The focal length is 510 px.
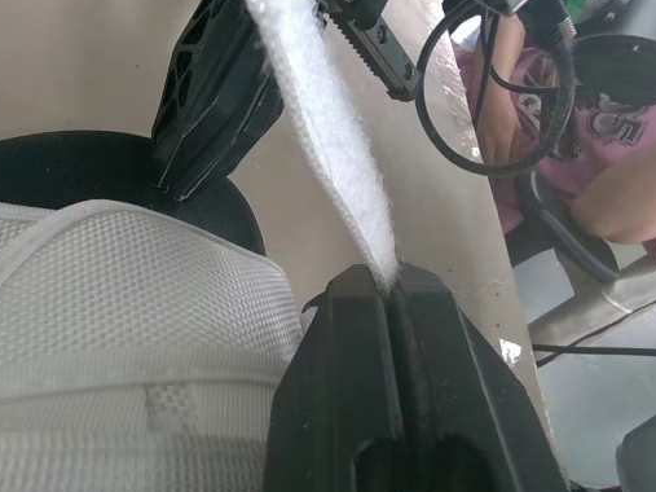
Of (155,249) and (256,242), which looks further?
(256,242)

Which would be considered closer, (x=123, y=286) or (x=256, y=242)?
(x=123, y=286)

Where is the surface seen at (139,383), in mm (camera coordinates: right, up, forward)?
(-32, -24, 86)

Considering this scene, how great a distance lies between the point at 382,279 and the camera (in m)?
0.079

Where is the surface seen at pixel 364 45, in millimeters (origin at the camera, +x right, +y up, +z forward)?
(12, 64, 165)

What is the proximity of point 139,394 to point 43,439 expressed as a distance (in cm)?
1.8

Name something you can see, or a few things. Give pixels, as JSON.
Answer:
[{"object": "loose white strap", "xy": [308, 95]}]

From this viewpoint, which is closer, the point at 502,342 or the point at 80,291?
the point at 80,291

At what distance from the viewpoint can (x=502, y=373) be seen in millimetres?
64

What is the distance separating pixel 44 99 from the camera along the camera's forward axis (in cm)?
16.5

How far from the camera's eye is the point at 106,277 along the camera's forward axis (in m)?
0.100

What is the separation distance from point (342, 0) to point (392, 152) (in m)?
0.145

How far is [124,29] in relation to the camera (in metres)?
0.202

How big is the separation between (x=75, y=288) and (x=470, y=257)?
0.228 metres

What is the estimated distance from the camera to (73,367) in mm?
85

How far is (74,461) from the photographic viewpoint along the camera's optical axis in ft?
0.223

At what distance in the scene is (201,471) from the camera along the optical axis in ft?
0.244

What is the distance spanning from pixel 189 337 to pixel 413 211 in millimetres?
190
